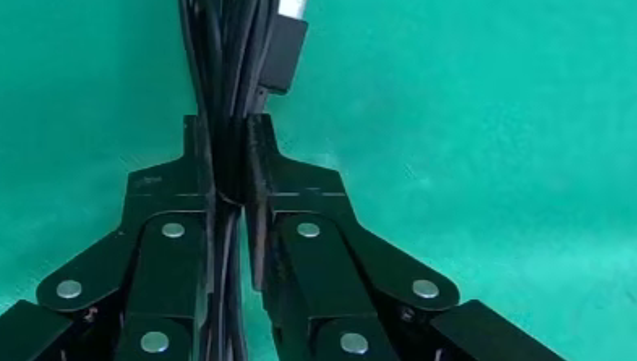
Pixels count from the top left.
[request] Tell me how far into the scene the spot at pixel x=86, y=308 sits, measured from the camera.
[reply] ~9.7 cm
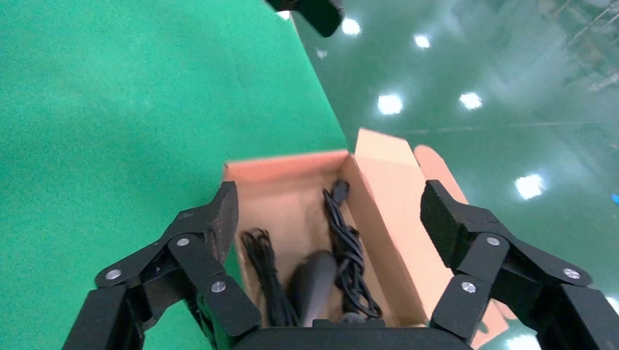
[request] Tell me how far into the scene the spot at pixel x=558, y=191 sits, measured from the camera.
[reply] ~66.4 cm
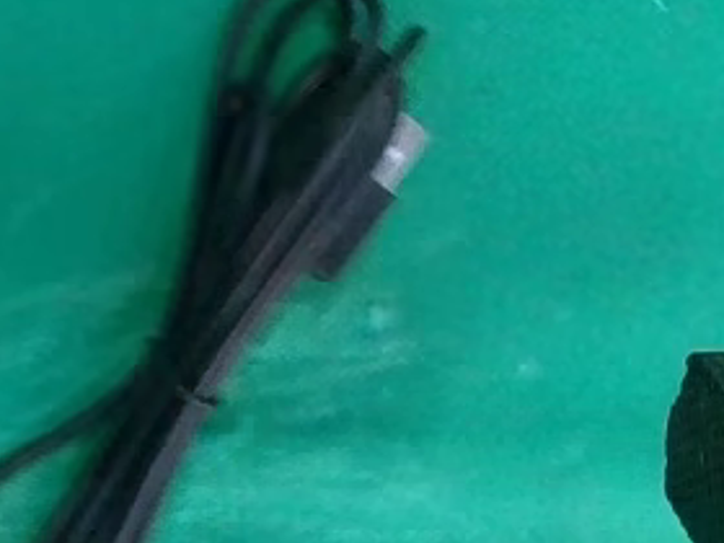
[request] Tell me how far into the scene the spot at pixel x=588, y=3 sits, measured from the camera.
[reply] ~20.4 cm
